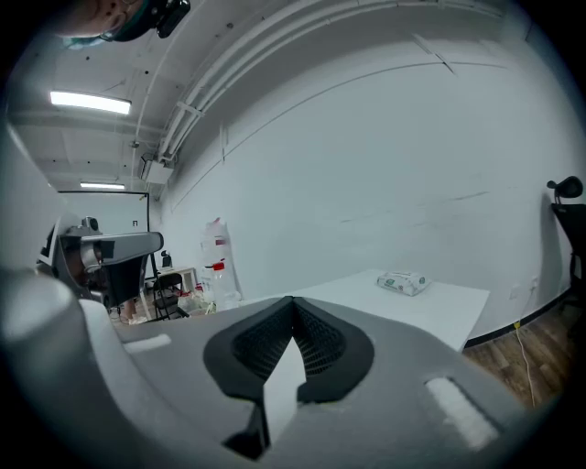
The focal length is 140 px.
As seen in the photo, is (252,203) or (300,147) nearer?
(300,147)

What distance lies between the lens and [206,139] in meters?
1.722

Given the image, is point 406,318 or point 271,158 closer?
point 406,318

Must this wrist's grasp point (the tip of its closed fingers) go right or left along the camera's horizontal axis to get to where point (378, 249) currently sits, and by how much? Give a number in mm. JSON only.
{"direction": "right", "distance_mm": 507}

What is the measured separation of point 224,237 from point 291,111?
1.400 metres

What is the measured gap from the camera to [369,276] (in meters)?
0.623

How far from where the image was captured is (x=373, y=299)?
15.95 inches

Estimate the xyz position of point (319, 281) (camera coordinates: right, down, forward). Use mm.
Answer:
(181, 357, 938)

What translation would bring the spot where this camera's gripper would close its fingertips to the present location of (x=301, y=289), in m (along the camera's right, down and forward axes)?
(0.046, 0.230, 0.530)

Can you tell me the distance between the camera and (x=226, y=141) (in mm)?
1437

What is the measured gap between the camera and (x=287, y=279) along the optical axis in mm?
1082

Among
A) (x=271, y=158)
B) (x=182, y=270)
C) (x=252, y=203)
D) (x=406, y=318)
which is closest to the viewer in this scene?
(x=406, y=318)

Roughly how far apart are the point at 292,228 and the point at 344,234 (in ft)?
1.256

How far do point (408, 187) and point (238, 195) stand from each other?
1405 mm

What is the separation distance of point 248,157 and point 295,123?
0.556 metres

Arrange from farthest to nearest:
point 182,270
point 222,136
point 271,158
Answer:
point 182,270, point 222,136, point 271,158

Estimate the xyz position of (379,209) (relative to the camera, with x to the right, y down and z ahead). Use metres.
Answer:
(0.497, -0.128, 0.720)

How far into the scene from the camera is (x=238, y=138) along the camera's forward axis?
131.6cm

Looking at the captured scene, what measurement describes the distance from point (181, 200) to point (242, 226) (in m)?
2.047

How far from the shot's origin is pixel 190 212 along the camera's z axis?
2028mm

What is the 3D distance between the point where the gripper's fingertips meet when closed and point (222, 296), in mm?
324

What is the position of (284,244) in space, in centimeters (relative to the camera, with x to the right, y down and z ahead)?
(-7.2, 10.0, 107.4)

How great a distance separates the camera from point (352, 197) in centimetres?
79.5

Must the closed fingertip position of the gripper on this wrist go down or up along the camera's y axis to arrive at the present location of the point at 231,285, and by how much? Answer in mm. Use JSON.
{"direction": "down", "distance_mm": 102}

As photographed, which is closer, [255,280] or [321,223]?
[321,223]

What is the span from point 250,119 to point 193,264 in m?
2.394

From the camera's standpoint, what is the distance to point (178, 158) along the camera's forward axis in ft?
7.708
